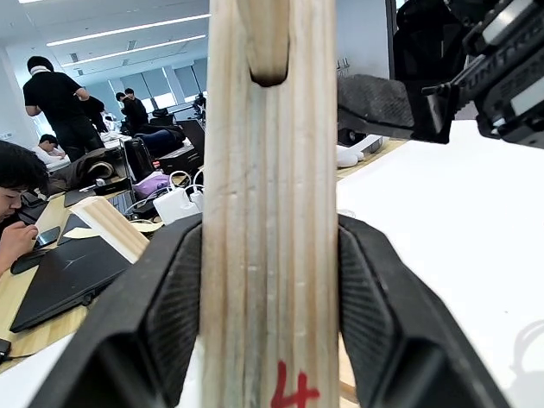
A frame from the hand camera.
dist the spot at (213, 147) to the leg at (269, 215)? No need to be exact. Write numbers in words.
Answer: Three centimetres
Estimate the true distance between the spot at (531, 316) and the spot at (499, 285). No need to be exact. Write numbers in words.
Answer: Five centimetres
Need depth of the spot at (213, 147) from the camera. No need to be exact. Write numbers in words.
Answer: Eight centimetres
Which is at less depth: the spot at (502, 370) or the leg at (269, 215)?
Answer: The leg at (269, 215)
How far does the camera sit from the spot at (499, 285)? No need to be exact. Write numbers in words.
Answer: Thirty-one centimetres
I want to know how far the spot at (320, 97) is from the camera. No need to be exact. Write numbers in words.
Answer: Eight centimetres
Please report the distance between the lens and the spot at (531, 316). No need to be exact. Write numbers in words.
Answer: Twenty-seven centimetres
